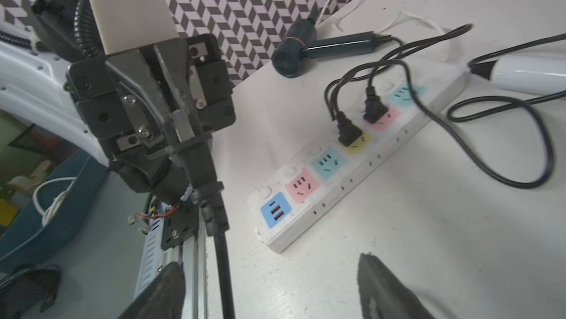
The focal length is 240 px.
If you sort the power strip @ (342, 174) and the black plug @ (204, 166) by negative x ascending, which is at index 0, the black plug @ (204, 166) or the power strip @ (342, 174)?
=> The power strip.
To line the power strip @ (342, 174) up vertically with the black plug @ (204, 166) in the picture, must the power strip @ (342, 174) slide to the right?
=> No.
Suppose both were swapped for identical balls at the same spots. Which ball would appear tinier, the power strip @ (342, 174) or the black plug @ (204, 166)?
=> The power strip.
